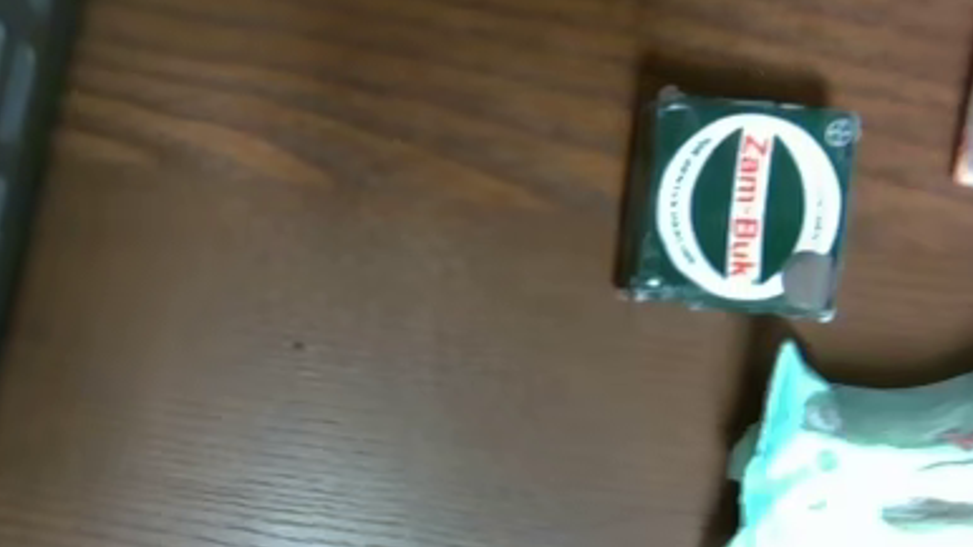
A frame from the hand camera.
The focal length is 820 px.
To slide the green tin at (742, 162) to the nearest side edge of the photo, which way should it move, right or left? right
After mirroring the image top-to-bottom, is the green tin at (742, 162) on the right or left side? right
